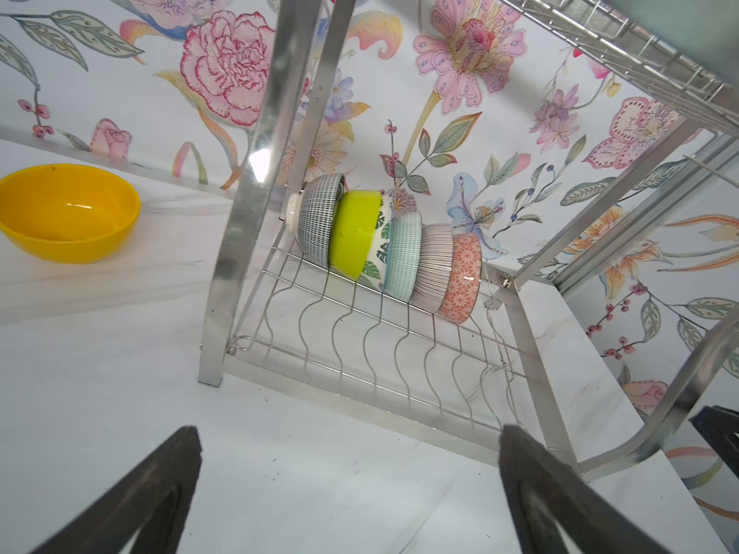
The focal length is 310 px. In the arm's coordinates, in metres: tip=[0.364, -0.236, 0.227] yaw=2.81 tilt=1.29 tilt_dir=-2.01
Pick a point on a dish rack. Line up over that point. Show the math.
Dish rack: pixel (445, 374)
Going straight down, the gripper lands at: (241, 550)
Error right in the picture ≈ 0.223 m
Error up in the picture ≈ 0.174 m
Picture right, in the arm's axes = (cos(yaw), sin(yaw)) = (cos(2.81), sin(2.81)) = (-0.946, 0.326)
Picture up, in the arm's axes = (-sin(yaw), cos(yaw)) = (-0.326, -0.946)
Move = error right × picture right + error up × picture up = 0.223 × (-0.946, 0.326) + 0.174 × (-0.326, -0.946) = (-0.268, -0.092) m
New position = tip + move = (0.364, -0.236) + (-0.268, -0.092) = (0.096, -0.328) m
Length of the move = √((-0.268)² + (-0.092)²) = 0.283 m
Already lined up (within 0.02 m)? 0.283 ≥ 0.02, so no
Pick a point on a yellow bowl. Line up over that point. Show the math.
Yellow bowl: pixel (63, 208)
Going straight down, the gripper lands at: (241, 550)
Error right in the picture ≈ -0.247 m
Error up in the picture ≈ 0.248 m
Picture right, in the arm's axes = (cos(yaw), sin(yaw)) = (cos(2.81), sin(2.81)) = (-0.946, 0.326)
Picture up, in the arm's axes = (-sin(yaw), cos(yaw)) = (-0.326, -0.946)
Move = error right × picture right + error up × picture up = -0.247 × (-0.946, 0.326) + 0.248 × (-0.326, -0.946) = (0.153, -0.315) m
New position = tip + move = (0.364, -0.236) + (0.153, -0.315) = (0.517, -0.551) m
Length of the move = √(0.153² + (-0.315)²) = 0.350 m
Already lined up (within 0.02 m)? 0.350 ≥ 0.02, so no
